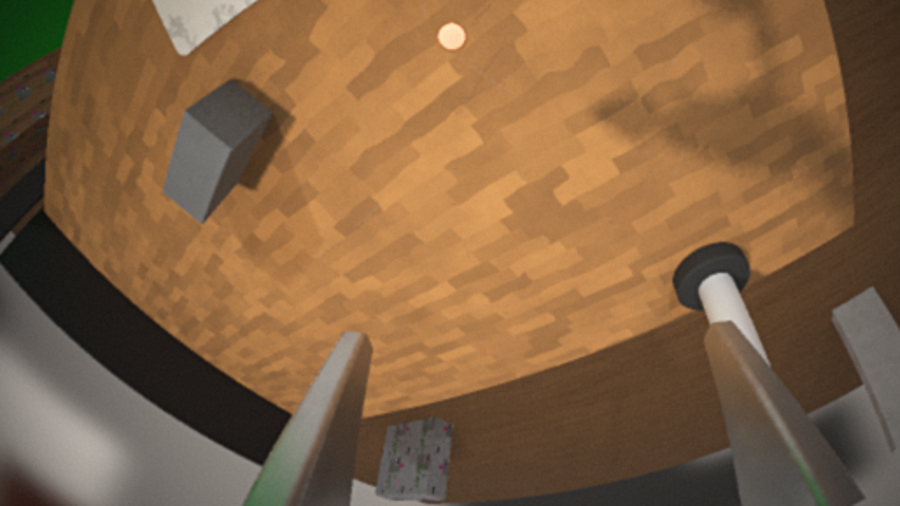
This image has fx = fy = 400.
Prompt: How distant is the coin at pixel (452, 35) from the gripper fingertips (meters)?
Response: Estimated at 0.234 meters.

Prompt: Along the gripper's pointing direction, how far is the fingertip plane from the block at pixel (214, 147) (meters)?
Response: 0.167 meters.

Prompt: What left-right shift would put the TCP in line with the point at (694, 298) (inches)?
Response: Maybe 7.9 inches to the right.

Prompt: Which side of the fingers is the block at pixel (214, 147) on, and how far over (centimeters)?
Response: Should be 23.3 centimeters to the left.

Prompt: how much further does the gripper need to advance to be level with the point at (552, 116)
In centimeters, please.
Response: Around 22.9 centimeters forward.

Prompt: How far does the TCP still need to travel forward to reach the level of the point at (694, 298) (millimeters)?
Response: 213 millimeters more.

